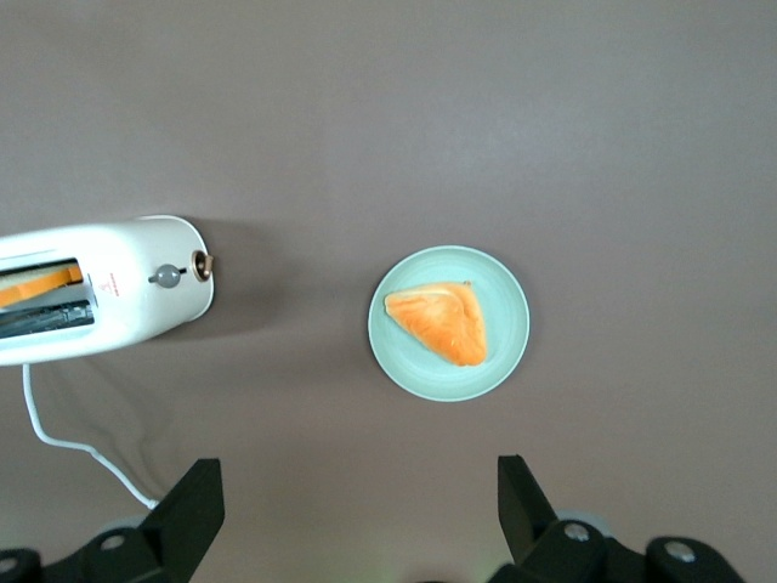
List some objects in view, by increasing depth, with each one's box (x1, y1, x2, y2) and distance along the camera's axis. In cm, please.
1. white toaster: [0, 215, 214, 366]; 45.5 cm
2. toasted bread slice: [385, 282, 487, 366]; 55.7 cm
3. light green plate: [368, 245, 529, 402]; 60.6 cm

